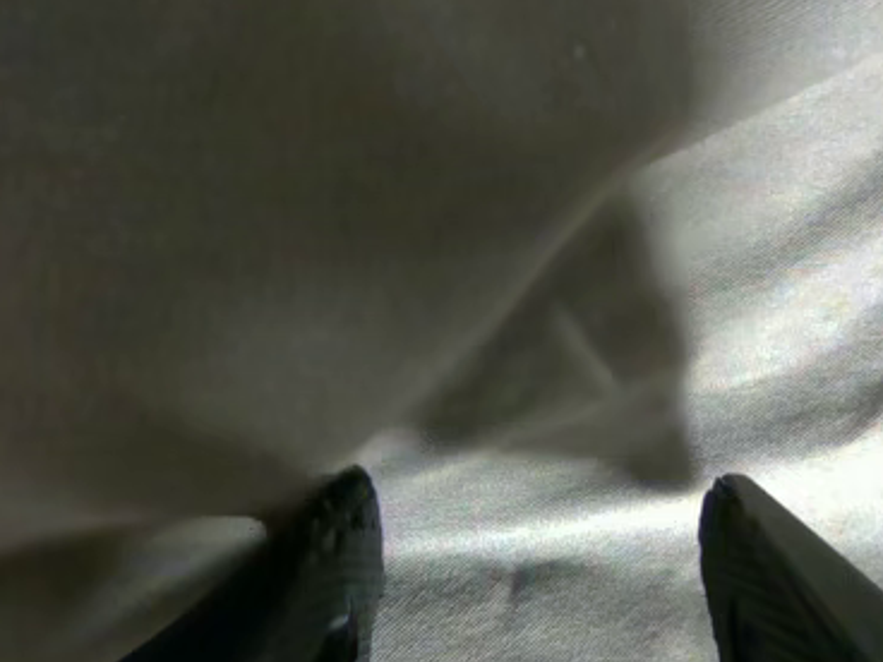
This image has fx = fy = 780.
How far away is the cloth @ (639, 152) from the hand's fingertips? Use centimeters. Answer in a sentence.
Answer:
The gap between the jaw tips and the cloth @ (639, 152) is about 4.7 centimeters.
